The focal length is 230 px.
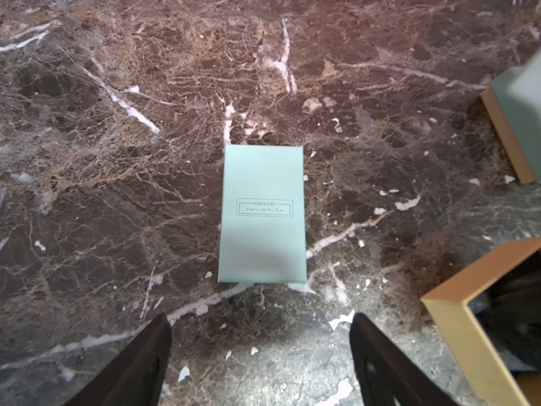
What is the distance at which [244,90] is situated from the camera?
18.5 centimetres

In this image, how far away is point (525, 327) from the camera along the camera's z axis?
0.11 meters

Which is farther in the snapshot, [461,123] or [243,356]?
[461,123]

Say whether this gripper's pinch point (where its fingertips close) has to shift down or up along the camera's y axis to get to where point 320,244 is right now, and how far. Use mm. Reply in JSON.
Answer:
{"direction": "up", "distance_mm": 20}

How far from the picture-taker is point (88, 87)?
173 mm

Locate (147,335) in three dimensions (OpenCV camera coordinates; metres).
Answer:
(-0.044, 0.044, 0.079)

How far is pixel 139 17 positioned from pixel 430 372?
1.106 feet

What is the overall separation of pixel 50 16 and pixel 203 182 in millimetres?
198

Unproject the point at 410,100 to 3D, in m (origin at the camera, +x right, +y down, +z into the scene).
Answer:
(0.117, -0.081, 0.196)

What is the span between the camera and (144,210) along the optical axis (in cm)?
16.0

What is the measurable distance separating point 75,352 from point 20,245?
78 mm

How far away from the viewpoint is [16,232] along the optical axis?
0.488 ft

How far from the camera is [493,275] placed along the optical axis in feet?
0.41

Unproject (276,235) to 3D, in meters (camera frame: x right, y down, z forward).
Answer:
(0.003, 0.018, 0.137)

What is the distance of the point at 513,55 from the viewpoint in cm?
21.4

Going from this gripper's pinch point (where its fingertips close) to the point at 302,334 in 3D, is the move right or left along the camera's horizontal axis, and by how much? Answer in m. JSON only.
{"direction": "right", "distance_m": 0.026}

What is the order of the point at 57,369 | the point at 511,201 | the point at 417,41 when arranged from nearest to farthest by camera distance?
the point at 57,369
the point at 511,201
the point at 417,41

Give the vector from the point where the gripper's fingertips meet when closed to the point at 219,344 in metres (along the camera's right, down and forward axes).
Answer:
(-0.028, 0.038, 0.052)

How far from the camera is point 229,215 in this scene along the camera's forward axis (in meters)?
0.14

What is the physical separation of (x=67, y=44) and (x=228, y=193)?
0.19 meters

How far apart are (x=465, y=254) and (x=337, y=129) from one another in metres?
0.13

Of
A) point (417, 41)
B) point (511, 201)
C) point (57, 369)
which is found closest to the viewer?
point (57, 369)

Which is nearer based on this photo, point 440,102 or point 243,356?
point 243,356

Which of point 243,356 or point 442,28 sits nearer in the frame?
point 243,356

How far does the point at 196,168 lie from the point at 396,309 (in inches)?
6.67

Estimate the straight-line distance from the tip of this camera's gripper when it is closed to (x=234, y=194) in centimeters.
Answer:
7.1

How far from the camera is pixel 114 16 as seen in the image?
7.39 inches
